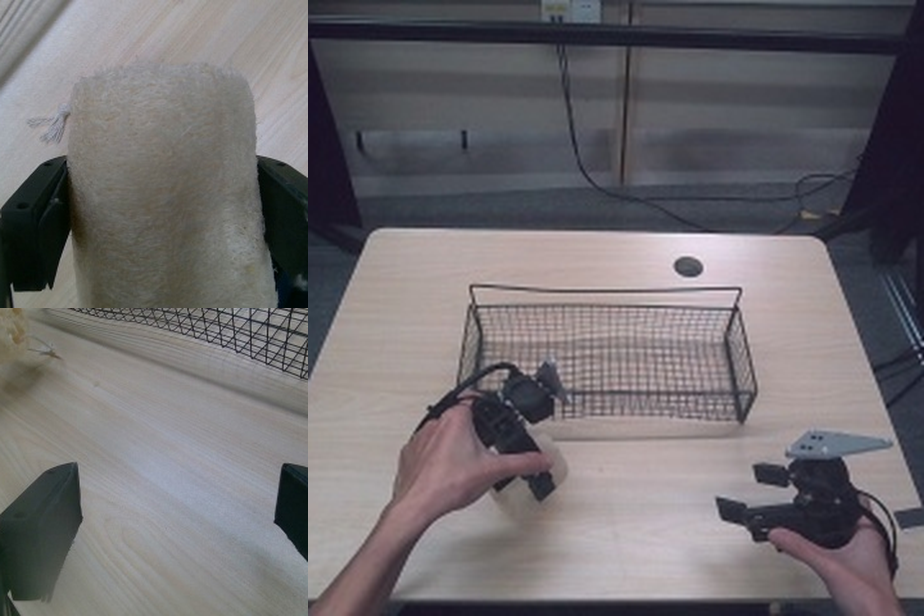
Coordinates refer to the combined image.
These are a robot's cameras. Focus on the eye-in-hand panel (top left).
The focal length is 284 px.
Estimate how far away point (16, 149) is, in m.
0.146
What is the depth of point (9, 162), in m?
0.146
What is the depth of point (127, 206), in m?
0.078
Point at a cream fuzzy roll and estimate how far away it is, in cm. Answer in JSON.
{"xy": [165, 189], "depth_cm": 7.7}
